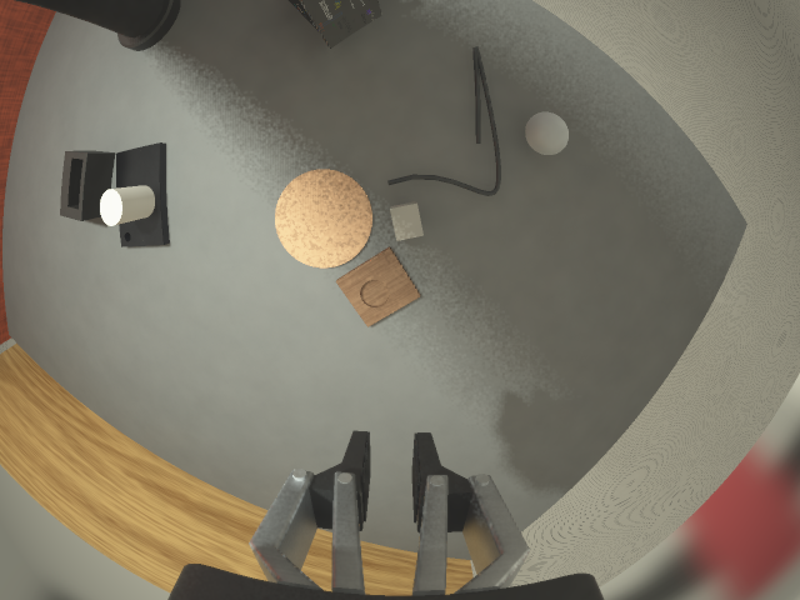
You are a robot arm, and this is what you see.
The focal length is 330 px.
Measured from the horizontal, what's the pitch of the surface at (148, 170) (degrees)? 0
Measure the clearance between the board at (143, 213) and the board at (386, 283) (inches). 8
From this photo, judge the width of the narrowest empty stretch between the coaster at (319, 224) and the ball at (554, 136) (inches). 6
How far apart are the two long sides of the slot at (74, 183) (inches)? 1
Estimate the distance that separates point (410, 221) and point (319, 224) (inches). 4
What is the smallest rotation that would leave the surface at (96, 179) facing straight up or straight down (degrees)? 90
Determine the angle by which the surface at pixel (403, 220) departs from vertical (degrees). 90
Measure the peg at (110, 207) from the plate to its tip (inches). 2
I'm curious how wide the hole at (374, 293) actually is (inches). 1
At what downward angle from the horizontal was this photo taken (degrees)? 70
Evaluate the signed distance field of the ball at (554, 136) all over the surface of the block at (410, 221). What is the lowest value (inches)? 5
